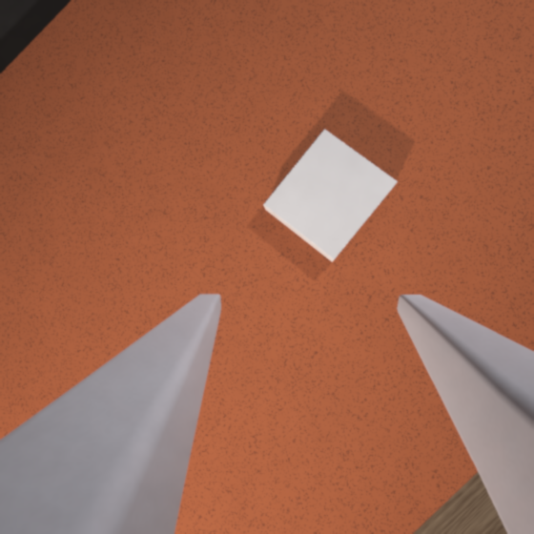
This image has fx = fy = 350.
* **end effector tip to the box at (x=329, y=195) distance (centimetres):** 25.1
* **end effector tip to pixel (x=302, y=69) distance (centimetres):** 34.7
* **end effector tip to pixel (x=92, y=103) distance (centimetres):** 40.8
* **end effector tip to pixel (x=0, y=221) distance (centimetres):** 43.3
